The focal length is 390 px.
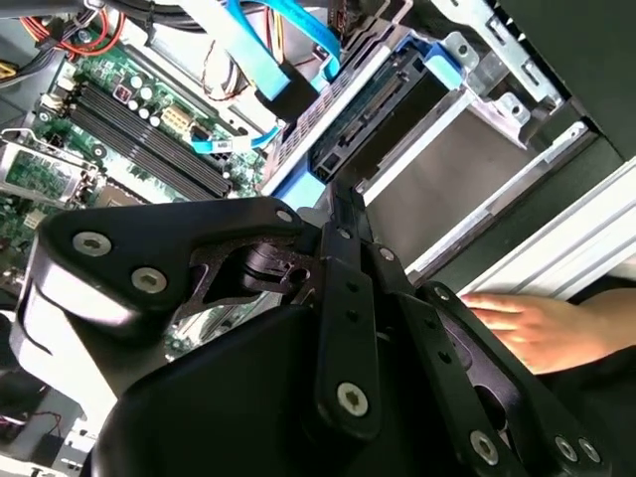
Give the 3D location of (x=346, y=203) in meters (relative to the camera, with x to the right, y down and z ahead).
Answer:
(0.011, -0.012, 0.146)

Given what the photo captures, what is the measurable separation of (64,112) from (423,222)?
10.56 inches

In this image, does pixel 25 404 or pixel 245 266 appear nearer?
pixel 245 266

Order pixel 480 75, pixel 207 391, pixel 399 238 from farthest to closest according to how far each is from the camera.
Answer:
1. pixel 399 238
2. pixel 480 75
3. pixel 207 391

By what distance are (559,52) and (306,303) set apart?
0.13m

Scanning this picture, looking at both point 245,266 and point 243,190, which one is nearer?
point 245,266

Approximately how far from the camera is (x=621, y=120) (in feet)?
0.51

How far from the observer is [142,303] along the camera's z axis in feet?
0.22

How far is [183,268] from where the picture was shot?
7.8cm

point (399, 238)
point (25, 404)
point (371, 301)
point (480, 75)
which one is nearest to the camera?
point (371, 301)

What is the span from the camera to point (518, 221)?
0.582ft

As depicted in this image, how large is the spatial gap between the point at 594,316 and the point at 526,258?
0.362ft

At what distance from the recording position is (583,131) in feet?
0.53

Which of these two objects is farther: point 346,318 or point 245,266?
point 245,266

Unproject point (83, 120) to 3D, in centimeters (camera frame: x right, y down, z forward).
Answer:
(-17.7, -8.8, 29.7)

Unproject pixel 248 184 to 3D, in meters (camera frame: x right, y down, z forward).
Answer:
(-0.058, -0.044, 0.334)

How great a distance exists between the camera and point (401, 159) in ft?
0.59

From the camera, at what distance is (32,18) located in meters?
0.23

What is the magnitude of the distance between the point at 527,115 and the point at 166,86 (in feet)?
0.81

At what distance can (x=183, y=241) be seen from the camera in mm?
85

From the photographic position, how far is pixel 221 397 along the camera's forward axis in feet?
0.21

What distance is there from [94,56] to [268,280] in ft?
0.86
